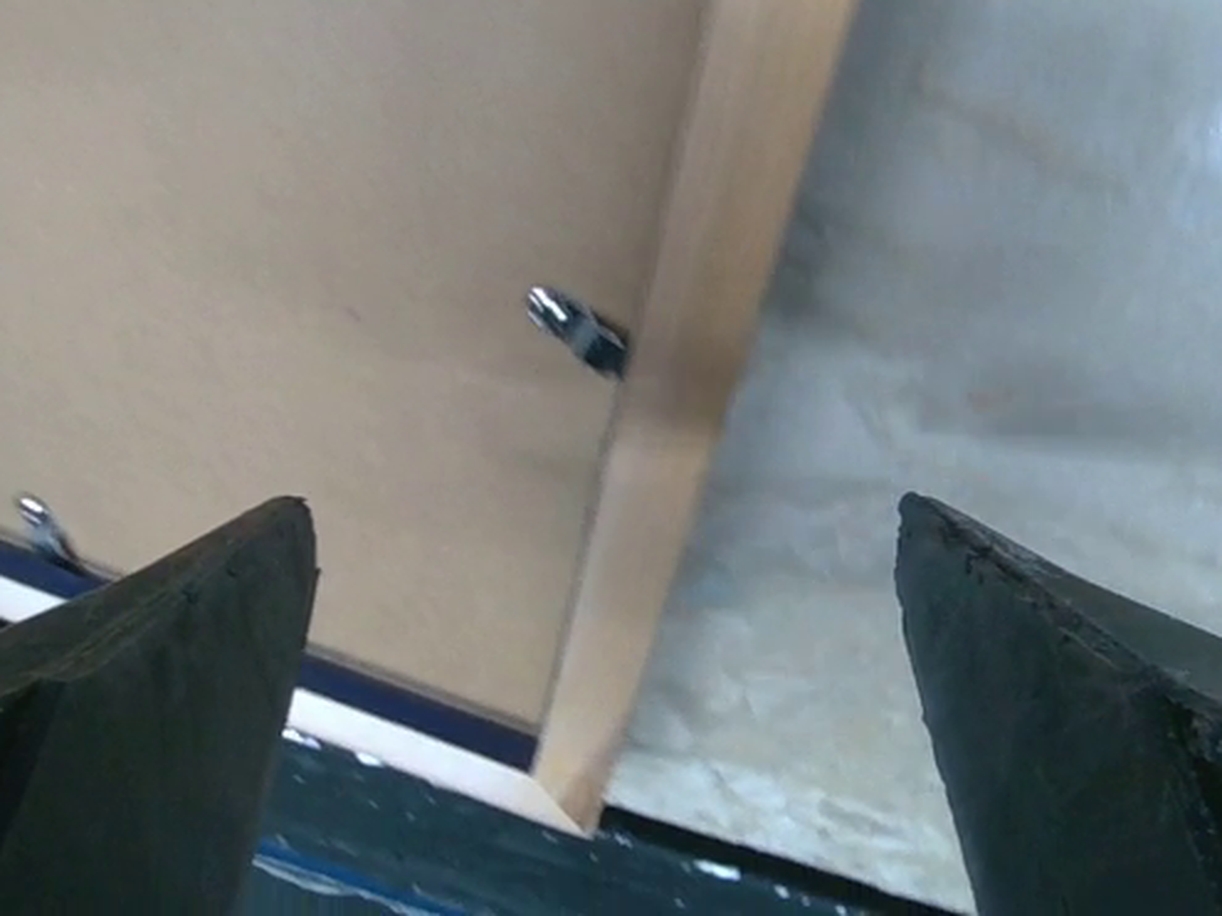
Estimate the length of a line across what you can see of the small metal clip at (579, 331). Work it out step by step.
Real size ≈ 1.8 cm
Edges: (530, 300), (626, 361)
Size in pixels = √((626 - 530)² + (361 - 300)²) = 114 px
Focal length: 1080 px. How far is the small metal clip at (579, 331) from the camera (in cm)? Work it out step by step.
Distance from the camera = focal length · real size / size in pixels = 1080 · 1.8 / 114 = 17.1 cm
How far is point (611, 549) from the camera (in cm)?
18.2
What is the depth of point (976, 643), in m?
0.12
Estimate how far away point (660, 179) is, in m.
0.15
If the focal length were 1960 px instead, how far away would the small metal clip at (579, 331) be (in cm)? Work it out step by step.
Distance from the camera = focal length · real size / size in pixels = 1960 · 1.8 / 114 = 30.9 cm
